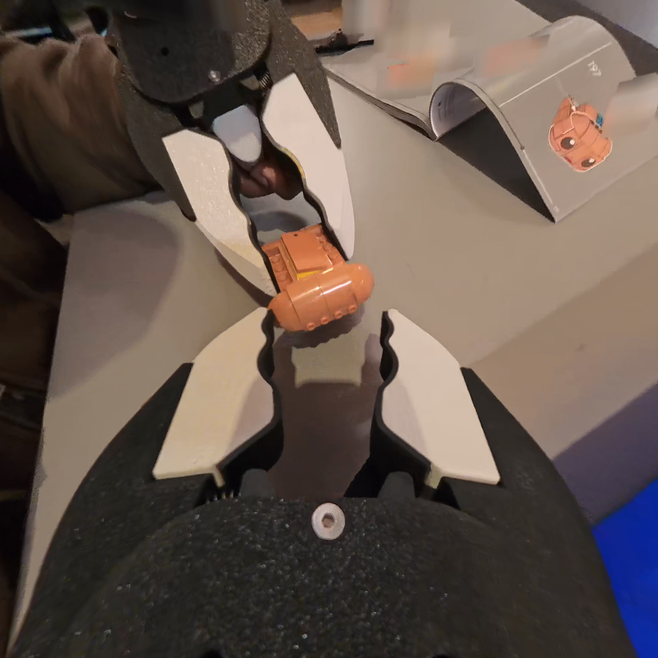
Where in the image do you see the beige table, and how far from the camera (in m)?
(463,285), 0.199 m

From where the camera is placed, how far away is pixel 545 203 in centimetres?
20.6

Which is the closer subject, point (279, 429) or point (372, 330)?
point (279, 429)

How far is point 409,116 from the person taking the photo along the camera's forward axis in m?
0.270

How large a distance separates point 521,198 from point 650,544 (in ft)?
0.735

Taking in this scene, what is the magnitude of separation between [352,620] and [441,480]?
0.032 metres

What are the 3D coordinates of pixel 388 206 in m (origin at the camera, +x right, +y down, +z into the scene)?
(0.052, -0.106, 0.239)

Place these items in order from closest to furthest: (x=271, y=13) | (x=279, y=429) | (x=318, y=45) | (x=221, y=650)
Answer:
(x=221, y=650) < (x=279, y=429) < (x=271, y=13) < (x=318, y=45)

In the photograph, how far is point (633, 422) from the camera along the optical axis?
15.2cm

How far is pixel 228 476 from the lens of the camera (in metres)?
0.064

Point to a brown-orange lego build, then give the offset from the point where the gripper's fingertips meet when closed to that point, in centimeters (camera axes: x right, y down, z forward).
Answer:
(320,288), offset (-0.4, -1.2, -0.7)

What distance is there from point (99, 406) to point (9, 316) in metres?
0.098

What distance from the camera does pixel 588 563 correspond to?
0.049 m

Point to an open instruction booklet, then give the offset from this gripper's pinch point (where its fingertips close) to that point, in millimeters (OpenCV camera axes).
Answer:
[534, 107], offset (154, -157, 62)

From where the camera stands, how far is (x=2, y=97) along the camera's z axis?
21.5cm

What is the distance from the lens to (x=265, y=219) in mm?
253

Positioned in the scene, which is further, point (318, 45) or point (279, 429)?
point (318, 45)

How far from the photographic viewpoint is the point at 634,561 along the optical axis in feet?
0.357

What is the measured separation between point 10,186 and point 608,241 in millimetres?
492

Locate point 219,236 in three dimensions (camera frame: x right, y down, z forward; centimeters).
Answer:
(-5.6, -4.8, 14.3)
